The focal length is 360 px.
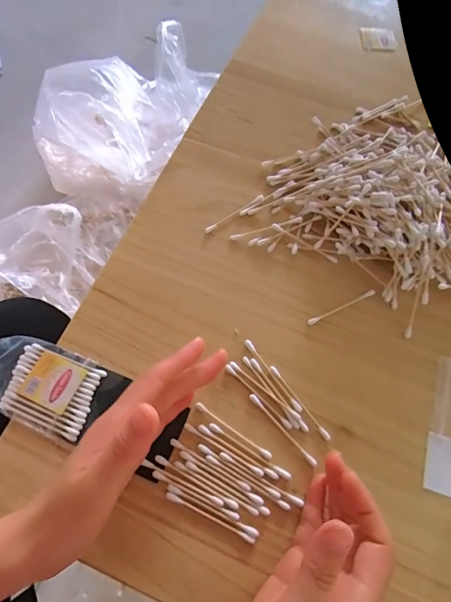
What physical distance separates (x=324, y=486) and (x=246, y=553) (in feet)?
0.242

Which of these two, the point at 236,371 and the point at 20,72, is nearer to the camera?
the point at 236,371

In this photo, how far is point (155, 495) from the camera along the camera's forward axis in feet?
0.886

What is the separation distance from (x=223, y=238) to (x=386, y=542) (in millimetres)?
267

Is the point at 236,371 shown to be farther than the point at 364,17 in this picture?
No

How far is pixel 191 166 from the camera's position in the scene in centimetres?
38.4

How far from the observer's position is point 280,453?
28.3cm

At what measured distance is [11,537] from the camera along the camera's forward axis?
20.0cm

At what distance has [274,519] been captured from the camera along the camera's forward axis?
10.48 inches

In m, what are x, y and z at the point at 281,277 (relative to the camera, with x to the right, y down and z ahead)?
(0.052, -0.022, 0.337)

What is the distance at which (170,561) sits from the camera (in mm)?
259

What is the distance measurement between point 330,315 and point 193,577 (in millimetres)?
228

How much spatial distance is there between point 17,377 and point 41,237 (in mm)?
420

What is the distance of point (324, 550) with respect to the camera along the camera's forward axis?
18.6cm

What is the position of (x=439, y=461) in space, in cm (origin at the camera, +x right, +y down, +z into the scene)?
(16.5, 12.4, 27.7)

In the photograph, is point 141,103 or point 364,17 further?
point 141,103

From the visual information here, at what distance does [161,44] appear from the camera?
756mm

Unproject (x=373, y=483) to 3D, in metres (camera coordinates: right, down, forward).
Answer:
(0.115, 0.142, 0.278)

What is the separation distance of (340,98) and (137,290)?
0.326 metres

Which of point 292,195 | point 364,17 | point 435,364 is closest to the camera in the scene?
point 435,364

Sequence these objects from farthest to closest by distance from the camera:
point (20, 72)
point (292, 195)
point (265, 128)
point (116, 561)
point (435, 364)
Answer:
point (20, 72)
point (265, 128)
point (292, 195)
point (435, 364)
point (116, 561)

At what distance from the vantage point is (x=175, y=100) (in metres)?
0.791

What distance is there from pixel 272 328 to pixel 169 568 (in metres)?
0.196
